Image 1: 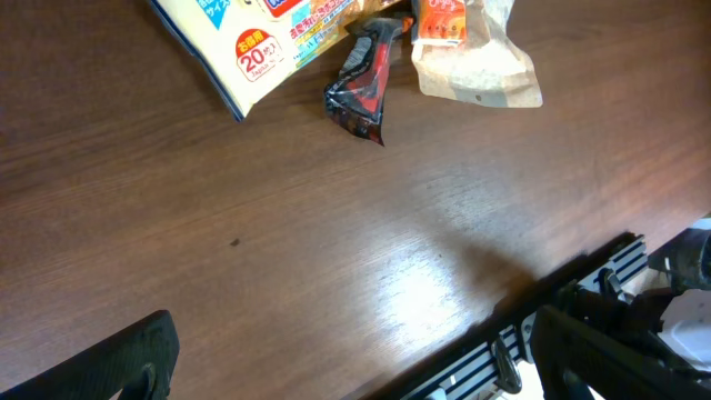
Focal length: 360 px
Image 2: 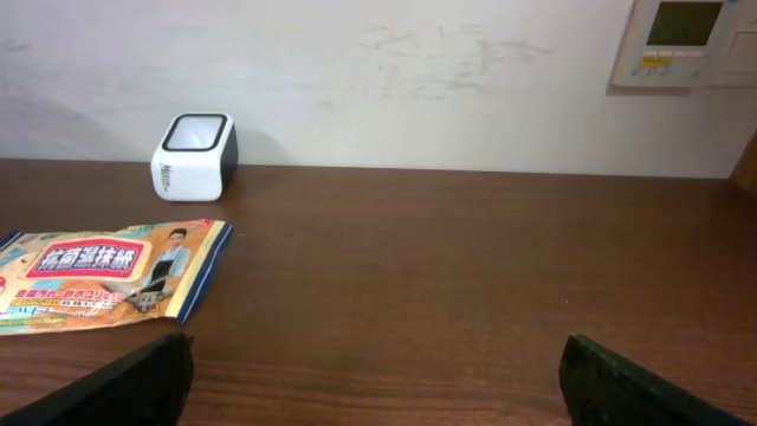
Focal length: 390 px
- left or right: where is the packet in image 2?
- Left.
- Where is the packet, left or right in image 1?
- Right.
